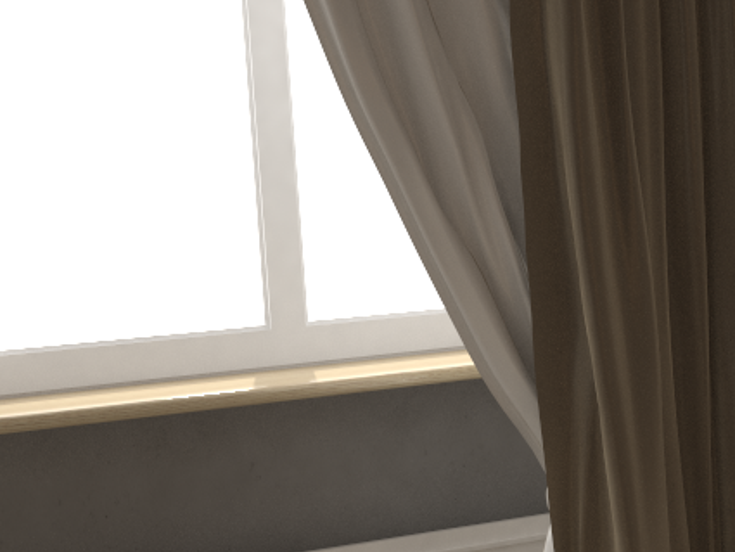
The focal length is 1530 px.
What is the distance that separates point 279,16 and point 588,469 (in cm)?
131

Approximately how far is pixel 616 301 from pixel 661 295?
0.58ft

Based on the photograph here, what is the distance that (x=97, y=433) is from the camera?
3.09 meters

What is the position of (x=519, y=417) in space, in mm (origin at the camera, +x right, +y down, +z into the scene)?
(268, 249, 2692)

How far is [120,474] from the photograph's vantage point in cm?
311

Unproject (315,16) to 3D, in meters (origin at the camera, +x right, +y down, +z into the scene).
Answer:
(-0.08, -0.43, 2.52)

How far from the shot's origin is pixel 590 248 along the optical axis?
2516 mm

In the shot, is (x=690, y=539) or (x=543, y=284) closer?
(x=543, y=284)

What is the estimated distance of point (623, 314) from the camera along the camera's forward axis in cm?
258

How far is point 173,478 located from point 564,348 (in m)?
0.96

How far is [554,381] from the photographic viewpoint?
2594 mm

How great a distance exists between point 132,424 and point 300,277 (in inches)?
20.1

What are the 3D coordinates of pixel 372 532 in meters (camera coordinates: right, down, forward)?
(0.01, 0.55, 3.32)

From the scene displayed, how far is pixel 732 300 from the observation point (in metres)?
2.71

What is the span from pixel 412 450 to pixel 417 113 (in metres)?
1.00

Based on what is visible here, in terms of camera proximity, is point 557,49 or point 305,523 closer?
point 557,49

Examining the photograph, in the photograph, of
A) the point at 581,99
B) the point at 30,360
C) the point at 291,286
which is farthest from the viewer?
the point at 291,286

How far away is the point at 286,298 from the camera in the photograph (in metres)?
3.36

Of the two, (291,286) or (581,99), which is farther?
(291,286)

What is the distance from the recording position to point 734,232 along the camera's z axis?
2.70m

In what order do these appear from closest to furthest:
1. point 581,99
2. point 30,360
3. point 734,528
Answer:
point 581,99 → point 734,528 → point 30,360

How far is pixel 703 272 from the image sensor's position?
2.71m

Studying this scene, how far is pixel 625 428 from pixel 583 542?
219 millimetres
